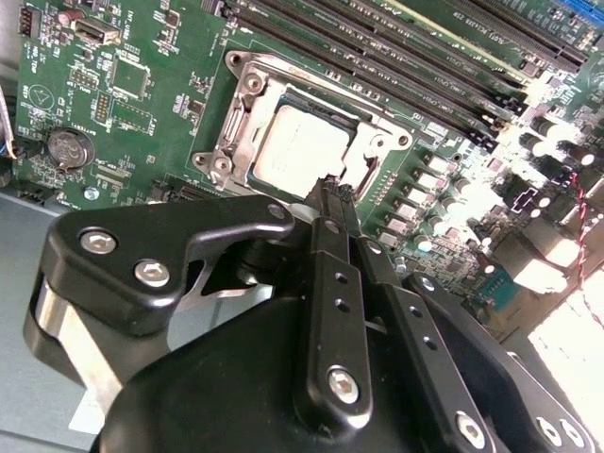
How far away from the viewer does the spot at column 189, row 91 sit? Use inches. 7.3 inches or so.
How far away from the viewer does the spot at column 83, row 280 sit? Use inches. 2.6 inches or so.
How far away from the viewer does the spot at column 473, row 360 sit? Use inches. 3.8 inches or so.
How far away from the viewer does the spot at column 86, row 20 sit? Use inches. 6.3 inches or so.
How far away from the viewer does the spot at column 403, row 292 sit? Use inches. 3.9 inches or so.
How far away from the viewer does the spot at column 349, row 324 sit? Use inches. 3.1 inches or so.
